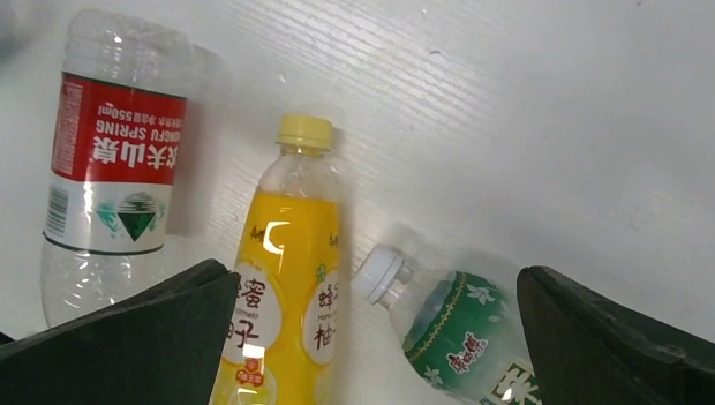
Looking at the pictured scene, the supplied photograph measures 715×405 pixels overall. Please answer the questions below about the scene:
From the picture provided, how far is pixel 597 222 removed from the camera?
0.287 meters

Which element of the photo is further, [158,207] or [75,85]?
[158,207]

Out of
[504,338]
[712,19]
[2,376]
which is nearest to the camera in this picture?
[2,376]

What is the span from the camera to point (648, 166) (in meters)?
0.279

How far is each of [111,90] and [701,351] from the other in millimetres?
269

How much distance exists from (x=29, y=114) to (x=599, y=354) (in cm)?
36.7

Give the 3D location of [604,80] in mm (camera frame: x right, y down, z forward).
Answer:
(142, -70, 277)

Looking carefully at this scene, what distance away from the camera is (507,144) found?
290 millimetres

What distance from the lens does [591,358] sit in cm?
9.6

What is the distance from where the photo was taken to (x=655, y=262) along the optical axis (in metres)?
0.284

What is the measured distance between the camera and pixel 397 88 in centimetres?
29.6

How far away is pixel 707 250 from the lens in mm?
279

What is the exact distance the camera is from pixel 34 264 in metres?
0.348

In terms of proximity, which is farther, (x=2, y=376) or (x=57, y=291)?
(x=57, y=291)

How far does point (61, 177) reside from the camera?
0.269m

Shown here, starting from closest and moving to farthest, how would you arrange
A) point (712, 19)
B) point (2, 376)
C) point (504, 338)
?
point (2, 376) → point (504, 338) → point (712, 19)

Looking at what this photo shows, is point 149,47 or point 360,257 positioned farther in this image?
point 360,257

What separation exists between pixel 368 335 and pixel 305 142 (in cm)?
13.0

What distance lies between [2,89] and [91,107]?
0.127 metres

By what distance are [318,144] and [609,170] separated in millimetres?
169

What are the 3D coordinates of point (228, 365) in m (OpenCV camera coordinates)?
(-0.068, 0.086, 0.266)

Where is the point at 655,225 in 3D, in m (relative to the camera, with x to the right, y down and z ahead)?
(0.176, 0.013, 0.282)

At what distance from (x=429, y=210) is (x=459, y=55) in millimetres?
93
